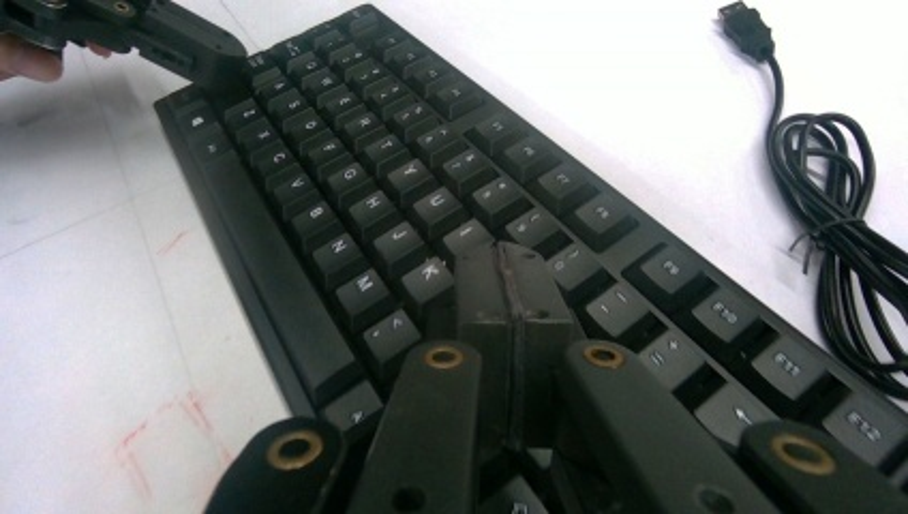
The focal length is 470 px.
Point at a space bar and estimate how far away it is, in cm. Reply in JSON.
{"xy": [328, 371], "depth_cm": 13.4}
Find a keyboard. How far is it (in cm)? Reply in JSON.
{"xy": [365, 165], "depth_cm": 18.6}
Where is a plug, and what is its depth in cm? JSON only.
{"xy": [746, 28], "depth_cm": 23.2}
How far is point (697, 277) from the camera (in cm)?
13.6
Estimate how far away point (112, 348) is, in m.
0.17
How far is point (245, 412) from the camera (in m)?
0.15
